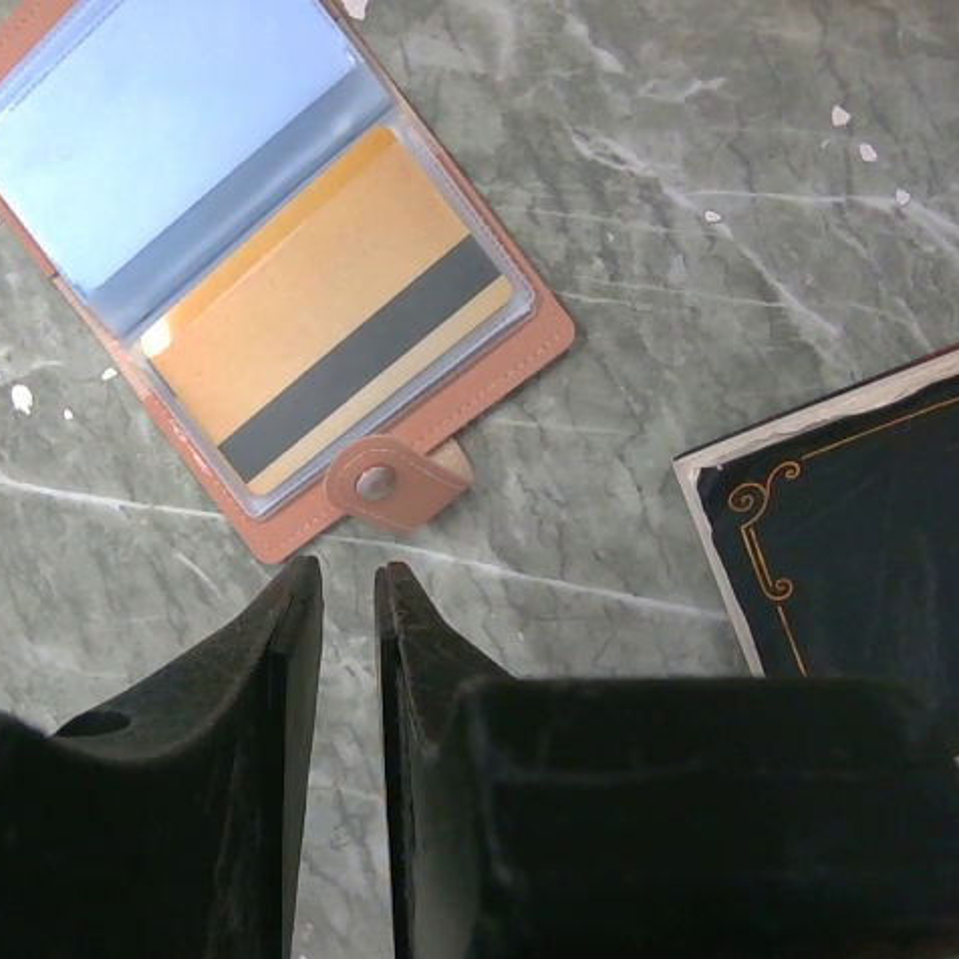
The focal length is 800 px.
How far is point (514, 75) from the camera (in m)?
0.196
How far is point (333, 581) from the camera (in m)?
0.223
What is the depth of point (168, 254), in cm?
20.8
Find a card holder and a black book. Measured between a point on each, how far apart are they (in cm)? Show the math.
Card holder: at (279, 256), depth ≈ 20.3 cm
Black book: at (853, 514), depth ≈ 18.0 cm
Difference in the image plane ≈ 14.9 cm
Depth difference = 20.3 − 18.0 = 2.3 cm
Straight-line distance = √(difference in the image plane² + depth difference²) = √(14.9² + 2.3²) = 15.1 cm
